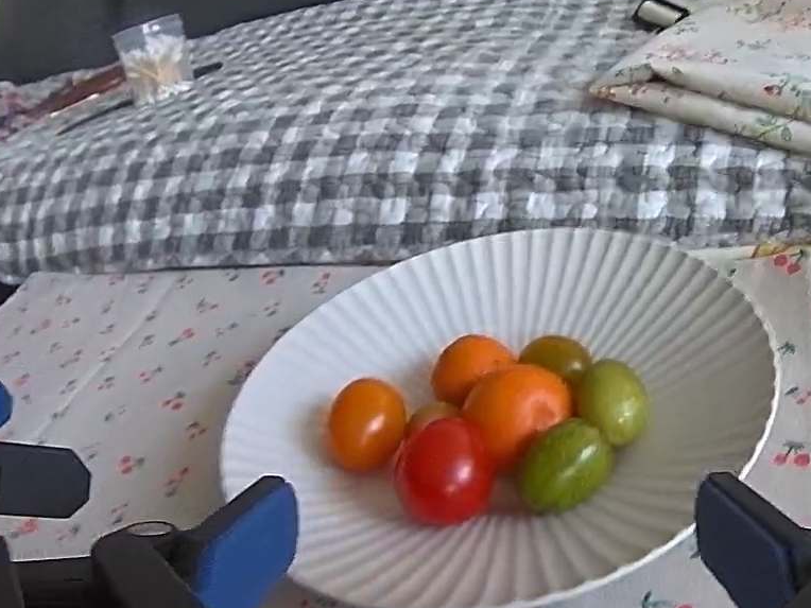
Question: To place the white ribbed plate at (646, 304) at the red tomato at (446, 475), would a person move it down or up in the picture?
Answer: Down

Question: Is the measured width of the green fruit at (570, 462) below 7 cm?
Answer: Yes

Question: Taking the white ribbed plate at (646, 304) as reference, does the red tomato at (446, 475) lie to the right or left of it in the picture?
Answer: Left

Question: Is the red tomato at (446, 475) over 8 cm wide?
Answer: No

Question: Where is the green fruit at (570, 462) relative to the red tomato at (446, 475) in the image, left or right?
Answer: Right

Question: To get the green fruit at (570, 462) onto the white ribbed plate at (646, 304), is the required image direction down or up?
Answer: Up

